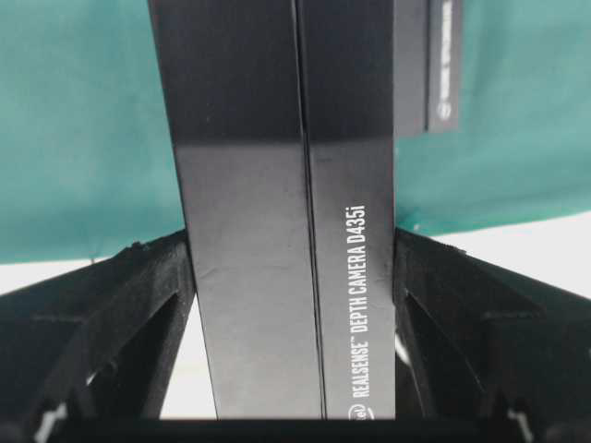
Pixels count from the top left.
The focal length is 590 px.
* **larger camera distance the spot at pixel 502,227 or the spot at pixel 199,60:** the spot at pixel 502,227
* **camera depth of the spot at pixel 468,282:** 11.2 cm
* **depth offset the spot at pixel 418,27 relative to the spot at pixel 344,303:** 17.7 cm
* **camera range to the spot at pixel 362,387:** 17.5 cm
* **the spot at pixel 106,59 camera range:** 40.4 cm
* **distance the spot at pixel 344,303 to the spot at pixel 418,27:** 23.0 cm
